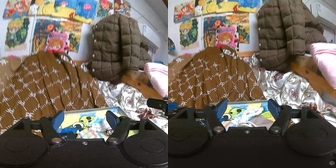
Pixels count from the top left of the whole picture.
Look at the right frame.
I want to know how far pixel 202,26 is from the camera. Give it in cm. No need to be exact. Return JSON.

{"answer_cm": 82}

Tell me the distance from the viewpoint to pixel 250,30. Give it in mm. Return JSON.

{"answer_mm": 975}

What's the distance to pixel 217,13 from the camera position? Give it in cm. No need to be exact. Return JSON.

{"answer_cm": 81}

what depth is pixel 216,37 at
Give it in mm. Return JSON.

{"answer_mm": 912}

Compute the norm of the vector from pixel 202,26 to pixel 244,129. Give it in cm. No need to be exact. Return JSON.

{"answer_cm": 114}

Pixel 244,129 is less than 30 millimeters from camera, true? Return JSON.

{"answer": false}

